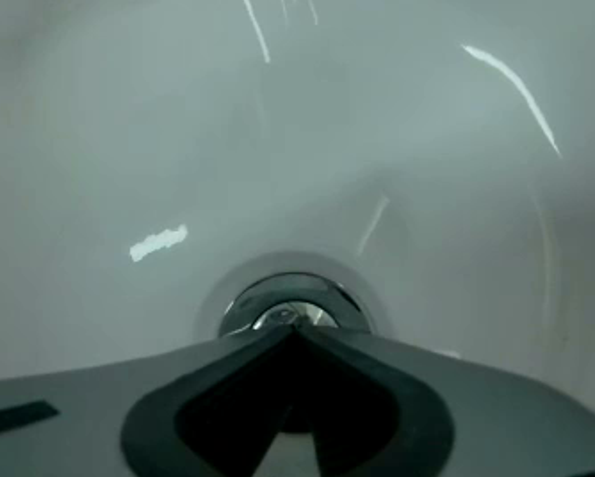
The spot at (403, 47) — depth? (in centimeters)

19cm.

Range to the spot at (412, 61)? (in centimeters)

19cm.

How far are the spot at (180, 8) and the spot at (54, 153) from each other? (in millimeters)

205mm.

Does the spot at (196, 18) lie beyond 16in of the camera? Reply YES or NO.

NO.

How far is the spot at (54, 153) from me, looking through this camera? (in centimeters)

21cm.

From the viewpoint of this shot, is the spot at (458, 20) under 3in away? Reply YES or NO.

NO.

